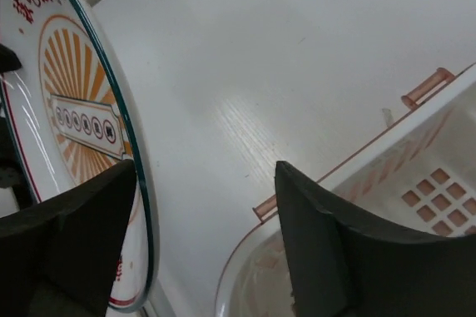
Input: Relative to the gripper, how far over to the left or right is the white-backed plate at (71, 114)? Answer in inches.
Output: About 3.2 in to the left.
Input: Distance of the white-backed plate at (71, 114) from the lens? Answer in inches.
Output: About 7.7 in from the camera.
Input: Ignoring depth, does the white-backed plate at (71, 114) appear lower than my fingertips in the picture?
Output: No.
